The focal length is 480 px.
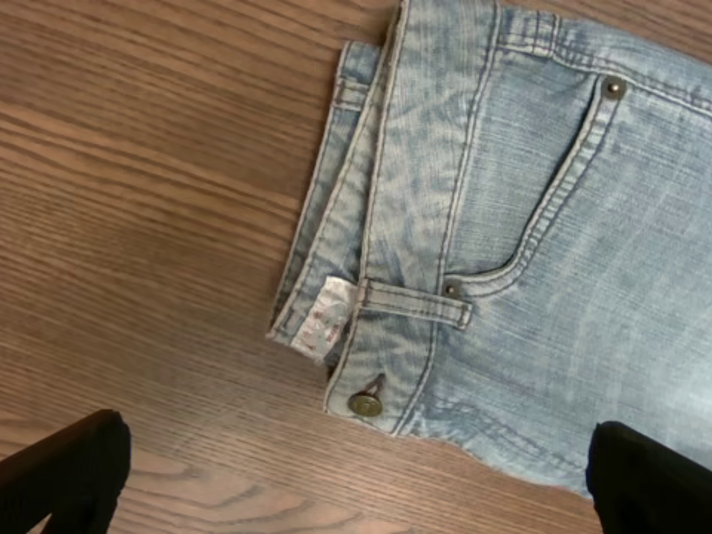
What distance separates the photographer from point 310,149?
0.795ft

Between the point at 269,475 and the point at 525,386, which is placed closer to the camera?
the point at 525,386

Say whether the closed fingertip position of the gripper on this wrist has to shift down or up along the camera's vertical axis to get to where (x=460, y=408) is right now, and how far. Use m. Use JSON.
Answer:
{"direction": "down", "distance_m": 0.036}

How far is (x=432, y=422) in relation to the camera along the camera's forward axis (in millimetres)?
239

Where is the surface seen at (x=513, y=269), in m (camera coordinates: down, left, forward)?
(0.001, -0.077, 0.233)

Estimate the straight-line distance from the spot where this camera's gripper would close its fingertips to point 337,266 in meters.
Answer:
0.134

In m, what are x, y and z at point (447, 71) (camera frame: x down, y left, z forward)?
(-0.085, -0.040, 0.210)

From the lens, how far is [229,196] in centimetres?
24.6

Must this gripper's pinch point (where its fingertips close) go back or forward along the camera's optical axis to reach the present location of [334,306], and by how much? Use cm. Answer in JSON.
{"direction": "forward", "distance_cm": 12.9}

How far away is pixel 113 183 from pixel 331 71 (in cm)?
12.3

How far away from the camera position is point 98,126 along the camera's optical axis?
0.239 m

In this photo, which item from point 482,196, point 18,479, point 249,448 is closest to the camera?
point 18,479

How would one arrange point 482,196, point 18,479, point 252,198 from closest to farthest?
point 18,479 < point 482,196 < point 252,198

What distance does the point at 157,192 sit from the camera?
245mm

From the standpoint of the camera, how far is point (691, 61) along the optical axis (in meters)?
0.213

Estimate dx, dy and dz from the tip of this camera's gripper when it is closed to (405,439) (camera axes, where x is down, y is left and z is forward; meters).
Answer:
(0.063, -0.028, 0.175)

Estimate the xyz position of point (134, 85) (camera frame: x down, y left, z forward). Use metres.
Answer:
(-0.089, 0.108, 0.236)

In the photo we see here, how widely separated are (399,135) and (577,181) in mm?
86

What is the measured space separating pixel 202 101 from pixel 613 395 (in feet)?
0.853

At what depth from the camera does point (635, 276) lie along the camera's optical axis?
23.6cm

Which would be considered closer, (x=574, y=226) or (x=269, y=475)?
(x=574, y=226)

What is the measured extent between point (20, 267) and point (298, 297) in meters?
0.151

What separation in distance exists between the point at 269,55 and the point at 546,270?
0.171 m

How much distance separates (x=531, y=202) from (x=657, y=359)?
4.51 inches

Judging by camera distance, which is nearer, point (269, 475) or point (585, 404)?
point (585, 404)

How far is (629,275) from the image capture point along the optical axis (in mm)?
236

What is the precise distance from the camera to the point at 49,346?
0.848 ft
